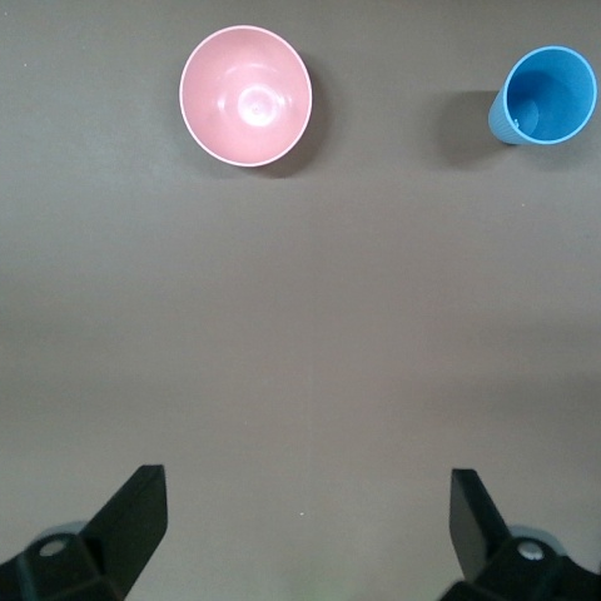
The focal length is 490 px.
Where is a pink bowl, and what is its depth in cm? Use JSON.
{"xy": [246, 84], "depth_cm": 52.7}
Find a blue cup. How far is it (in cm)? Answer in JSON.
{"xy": [544, 105], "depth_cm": 51.3}
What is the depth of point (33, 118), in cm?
55.5
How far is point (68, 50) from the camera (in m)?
0.539
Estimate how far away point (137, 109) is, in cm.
54.8
